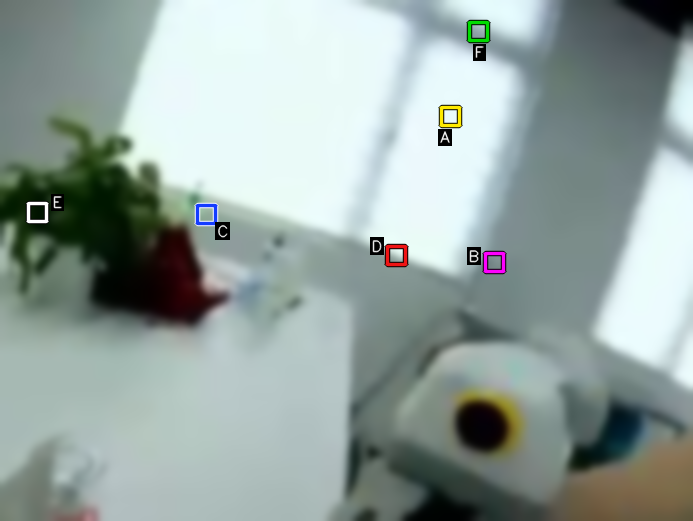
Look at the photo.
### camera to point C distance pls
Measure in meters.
2.53

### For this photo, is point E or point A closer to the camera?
point E

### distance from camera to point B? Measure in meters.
2.53

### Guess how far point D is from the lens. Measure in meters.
2.57

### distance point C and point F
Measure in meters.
1.59

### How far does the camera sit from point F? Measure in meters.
2.47

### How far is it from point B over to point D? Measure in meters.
0.46

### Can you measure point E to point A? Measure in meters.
2.02

